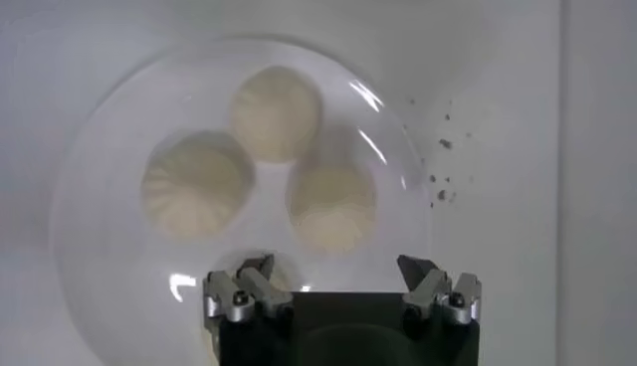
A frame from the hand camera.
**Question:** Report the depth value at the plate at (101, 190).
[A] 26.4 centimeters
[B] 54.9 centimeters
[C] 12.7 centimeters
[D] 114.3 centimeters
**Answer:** A

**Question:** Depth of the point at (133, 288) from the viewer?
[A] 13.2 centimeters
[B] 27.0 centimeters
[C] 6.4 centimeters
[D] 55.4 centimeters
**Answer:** B

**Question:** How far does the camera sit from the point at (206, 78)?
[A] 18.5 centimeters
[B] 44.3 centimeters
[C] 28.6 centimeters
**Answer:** C

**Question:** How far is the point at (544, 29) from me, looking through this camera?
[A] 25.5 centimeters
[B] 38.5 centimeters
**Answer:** B

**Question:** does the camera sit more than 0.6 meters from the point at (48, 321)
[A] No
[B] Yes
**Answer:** A

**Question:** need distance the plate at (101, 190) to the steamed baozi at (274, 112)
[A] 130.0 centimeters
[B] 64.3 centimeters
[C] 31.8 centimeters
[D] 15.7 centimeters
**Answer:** D

